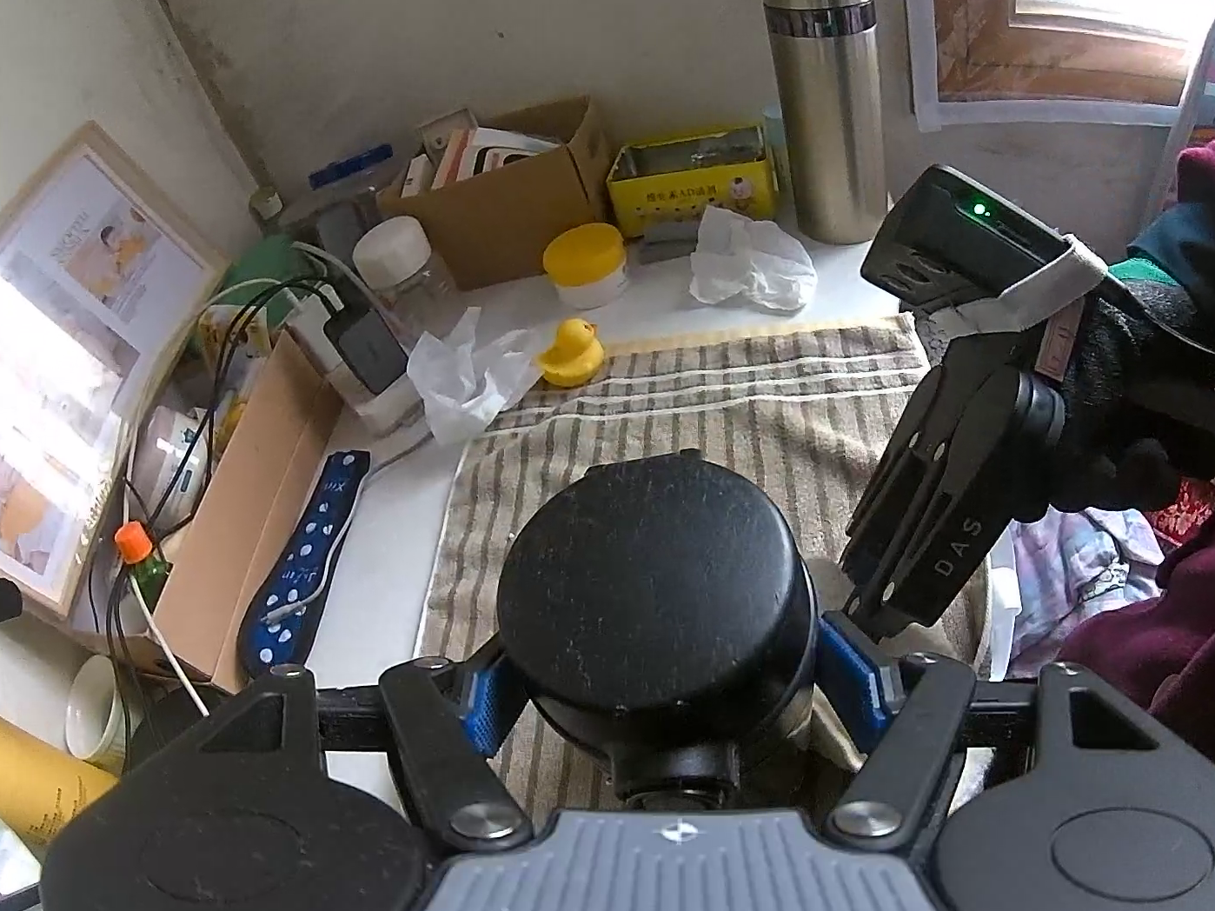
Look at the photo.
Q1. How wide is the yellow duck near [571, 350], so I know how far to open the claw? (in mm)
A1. 39

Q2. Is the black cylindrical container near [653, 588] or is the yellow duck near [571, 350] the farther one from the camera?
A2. yellow duck

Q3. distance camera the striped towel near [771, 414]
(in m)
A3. 0.405

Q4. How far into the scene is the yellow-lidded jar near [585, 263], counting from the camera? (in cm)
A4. 50.1

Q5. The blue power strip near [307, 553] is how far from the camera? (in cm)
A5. 41.8

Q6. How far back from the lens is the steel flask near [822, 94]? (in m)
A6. 0.409

